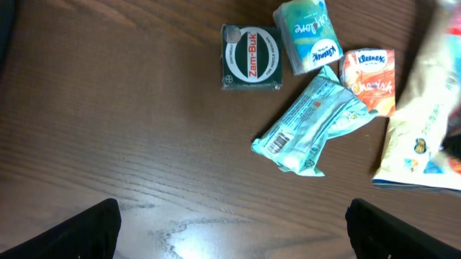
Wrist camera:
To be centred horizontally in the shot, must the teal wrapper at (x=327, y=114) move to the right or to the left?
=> left
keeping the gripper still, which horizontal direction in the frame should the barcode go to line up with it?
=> left
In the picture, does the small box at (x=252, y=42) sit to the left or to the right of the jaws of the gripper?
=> right
